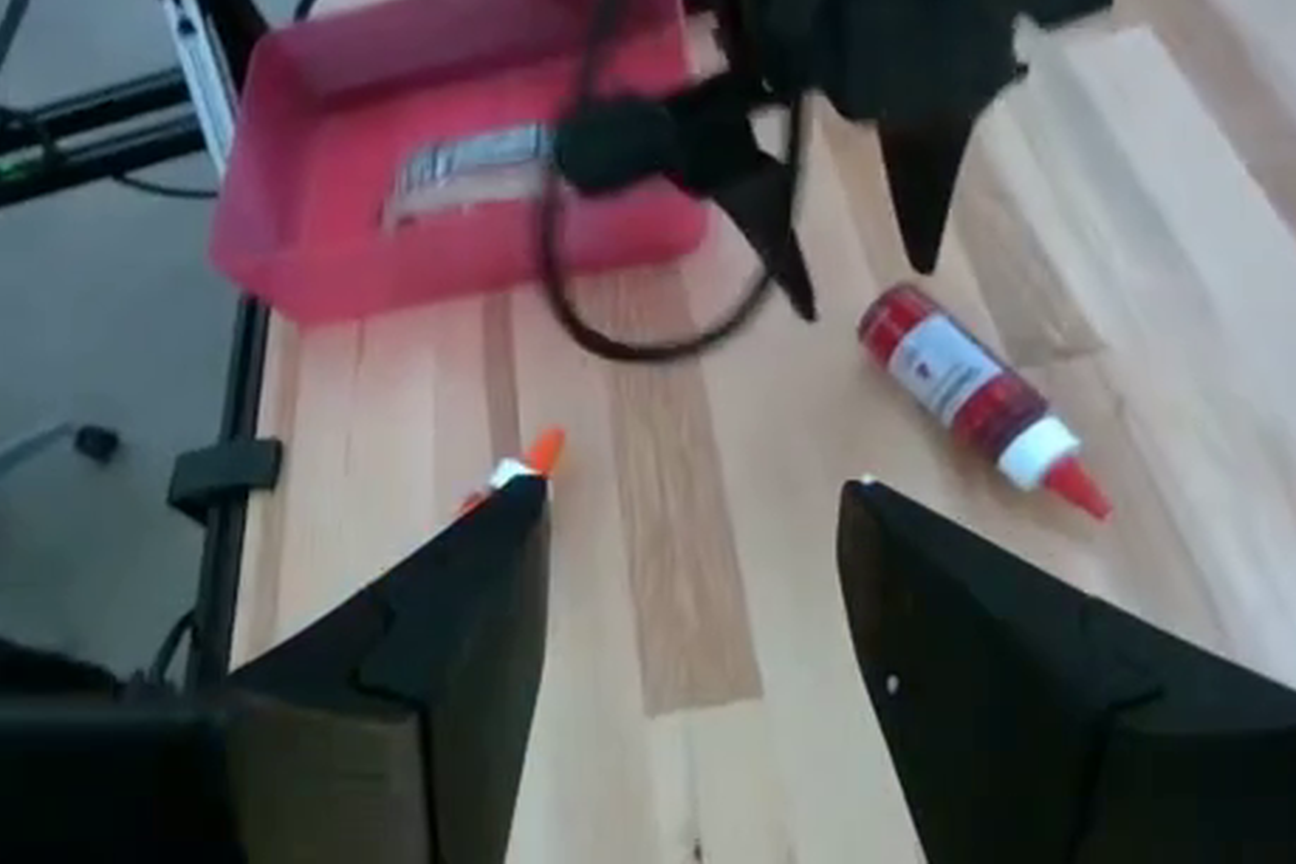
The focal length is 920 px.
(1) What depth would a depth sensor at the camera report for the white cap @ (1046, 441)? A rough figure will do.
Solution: 343 mm
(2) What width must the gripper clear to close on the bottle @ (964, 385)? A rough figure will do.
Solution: 34 mm
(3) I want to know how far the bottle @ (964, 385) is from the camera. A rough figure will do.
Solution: 360 mm
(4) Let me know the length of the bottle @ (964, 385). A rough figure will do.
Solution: 120 mm
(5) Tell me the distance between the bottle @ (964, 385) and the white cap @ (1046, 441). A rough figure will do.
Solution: 36 mm
